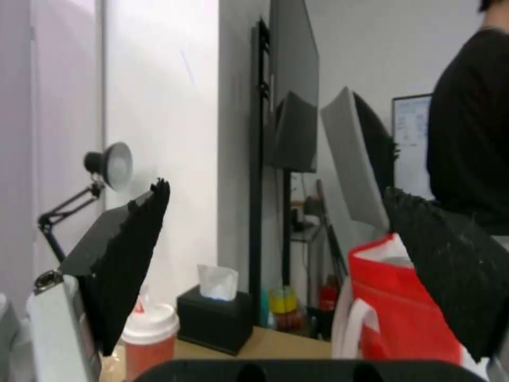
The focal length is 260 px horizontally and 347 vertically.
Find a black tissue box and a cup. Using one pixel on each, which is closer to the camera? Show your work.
Black tissue box: at (214, 324), depth ≈ 70.4 cm
Cup: at (149, 335), depth ≈ 39.6 cm
Depths: 39.6 < 70.4
Closer: cup
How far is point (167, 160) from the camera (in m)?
0.959
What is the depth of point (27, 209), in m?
1.150
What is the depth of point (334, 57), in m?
2.760
